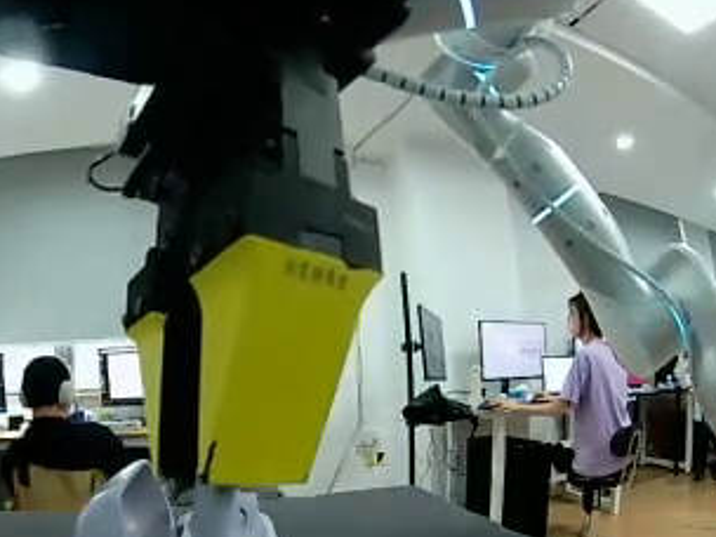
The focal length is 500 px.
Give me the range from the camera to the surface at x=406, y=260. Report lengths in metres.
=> The camera is 3.294 metres from the surface at x=406, y=260.
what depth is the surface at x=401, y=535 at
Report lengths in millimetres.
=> Its depth is about 476 millimetres.
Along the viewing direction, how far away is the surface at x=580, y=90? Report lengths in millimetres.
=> 2609 millimetres from the camera.
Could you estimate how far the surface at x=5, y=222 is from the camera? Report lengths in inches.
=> 98.3 inches, roughly.
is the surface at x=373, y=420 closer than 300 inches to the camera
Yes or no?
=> yes
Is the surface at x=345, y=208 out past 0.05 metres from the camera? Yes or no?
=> yes
